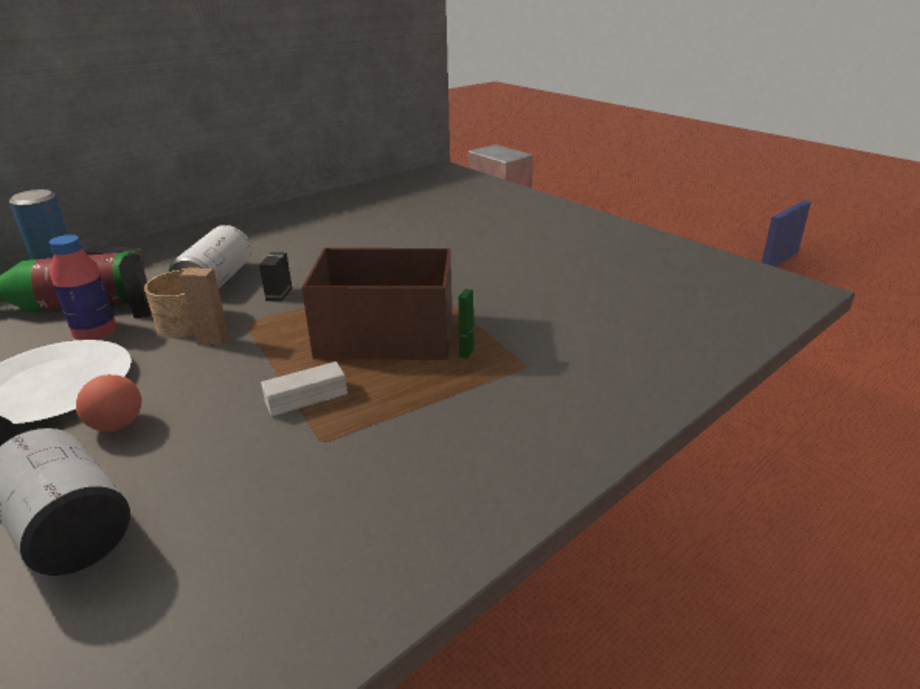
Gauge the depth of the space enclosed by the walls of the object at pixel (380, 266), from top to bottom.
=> roughly 9.2 cm
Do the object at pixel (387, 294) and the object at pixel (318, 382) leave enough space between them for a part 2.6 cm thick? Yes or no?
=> yes
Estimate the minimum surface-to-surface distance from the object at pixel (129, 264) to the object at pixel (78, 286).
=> roughly 2.1 cm
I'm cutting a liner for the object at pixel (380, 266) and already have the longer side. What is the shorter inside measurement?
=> roughly 10.5 cm
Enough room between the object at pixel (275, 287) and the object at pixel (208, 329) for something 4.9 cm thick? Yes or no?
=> yes
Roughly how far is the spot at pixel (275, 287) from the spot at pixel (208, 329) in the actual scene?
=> roughly 12.4 cm
